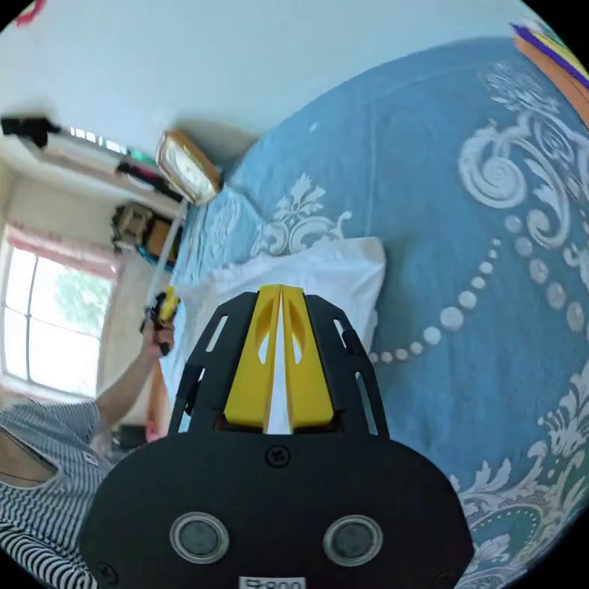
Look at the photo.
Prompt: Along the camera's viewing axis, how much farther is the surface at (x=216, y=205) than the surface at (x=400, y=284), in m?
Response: 0.686 m

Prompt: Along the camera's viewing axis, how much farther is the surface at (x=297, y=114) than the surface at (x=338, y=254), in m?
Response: 0.232 m

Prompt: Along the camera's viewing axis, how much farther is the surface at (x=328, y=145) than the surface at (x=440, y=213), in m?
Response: 0.177 m

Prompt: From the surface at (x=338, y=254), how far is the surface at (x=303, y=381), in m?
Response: 0.245 m

